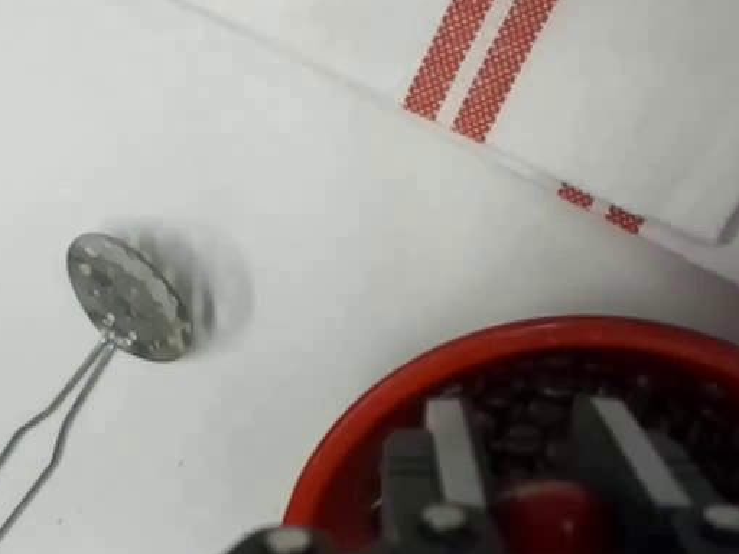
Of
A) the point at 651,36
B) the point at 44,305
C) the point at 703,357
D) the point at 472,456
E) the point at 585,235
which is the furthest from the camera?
the point at 44,305

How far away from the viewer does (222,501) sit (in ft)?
1.121

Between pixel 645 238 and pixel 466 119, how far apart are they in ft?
0.193

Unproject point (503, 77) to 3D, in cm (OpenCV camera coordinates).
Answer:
(3.5, -5.2, 28.6)

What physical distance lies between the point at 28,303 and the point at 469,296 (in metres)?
0.145

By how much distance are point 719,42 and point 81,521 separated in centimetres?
24.9

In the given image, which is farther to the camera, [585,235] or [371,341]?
[371,341]

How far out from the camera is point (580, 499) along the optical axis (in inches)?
6.13

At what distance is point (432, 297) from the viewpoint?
0.312 meters

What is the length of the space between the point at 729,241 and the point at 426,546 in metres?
0.187

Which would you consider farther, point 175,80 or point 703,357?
point 175,80

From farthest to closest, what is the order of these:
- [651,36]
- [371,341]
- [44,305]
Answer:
[44,305] > [371,341] > [651,36]

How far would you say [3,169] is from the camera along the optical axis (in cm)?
33.5

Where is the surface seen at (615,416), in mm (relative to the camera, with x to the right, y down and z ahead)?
(37, 21, 160)

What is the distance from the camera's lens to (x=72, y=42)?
1.053ft

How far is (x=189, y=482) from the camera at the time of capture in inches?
13.51

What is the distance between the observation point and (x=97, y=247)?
1.035 feet

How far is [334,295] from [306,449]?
0.051 meters

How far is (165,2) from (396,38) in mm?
72

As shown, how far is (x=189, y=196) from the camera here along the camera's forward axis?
0.323 m

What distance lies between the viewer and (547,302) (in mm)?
304

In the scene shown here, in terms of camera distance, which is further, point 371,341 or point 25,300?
point 25,300

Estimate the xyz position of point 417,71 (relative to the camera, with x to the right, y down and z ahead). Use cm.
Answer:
(1.3, -5.5, 29.0)
